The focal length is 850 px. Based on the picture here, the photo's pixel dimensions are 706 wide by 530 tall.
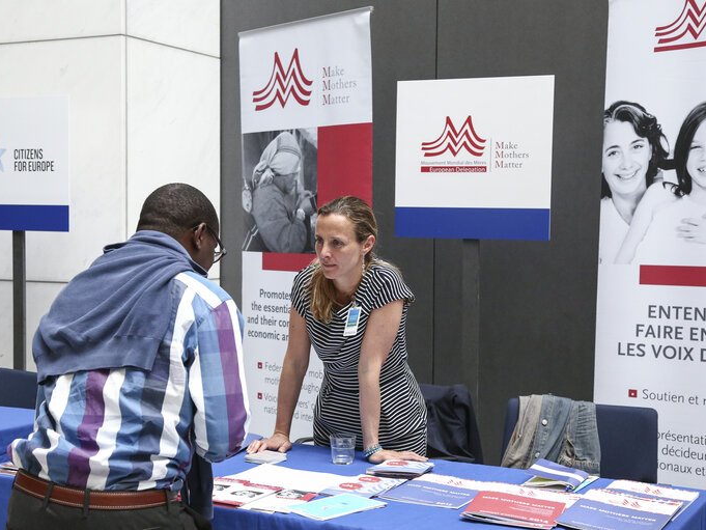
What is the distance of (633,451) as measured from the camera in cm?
284

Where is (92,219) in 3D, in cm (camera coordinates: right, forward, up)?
(-156, 506, 27)

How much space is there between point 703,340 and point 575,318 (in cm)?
81

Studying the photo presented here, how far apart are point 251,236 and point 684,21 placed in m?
2.61

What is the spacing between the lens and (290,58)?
4765 millimetres

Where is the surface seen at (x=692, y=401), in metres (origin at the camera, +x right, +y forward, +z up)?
(1.45, 3.63, -0.58)

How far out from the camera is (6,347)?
5369mm

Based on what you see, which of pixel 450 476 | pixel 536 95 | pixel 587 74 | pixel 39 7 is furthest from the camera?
pixel 39 7

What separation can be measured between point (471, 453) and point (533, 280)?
61.4 inches

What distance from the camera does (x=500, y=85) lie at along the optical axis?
354cm

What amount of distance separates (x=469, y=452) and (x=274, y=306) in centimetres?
208

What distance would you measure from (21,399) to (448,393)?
6.44ft

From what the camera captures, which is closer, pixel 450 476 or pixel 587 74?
pixel 450 476

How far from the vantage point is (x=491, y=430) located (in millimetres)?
4612

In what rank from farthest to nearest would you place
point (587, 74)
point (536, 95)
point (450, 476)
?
point (587, 74)
point (536, 95)
point (450, 476)

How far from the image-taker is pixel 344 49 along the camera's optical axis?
14.8ft

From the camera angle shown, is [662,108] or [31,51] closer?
[662,108]

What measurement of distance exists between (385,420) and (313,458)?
284 millimetres

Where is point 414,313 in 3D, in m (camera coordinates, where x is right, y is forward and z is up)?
(0.35, 4.82, -0.28)

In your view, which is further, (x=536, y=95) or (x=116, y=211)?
(x=116, y=211)

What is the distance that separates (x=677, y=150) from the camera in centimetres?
366

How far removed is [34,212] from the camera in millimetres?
4524

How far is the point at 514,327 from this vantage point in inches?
177
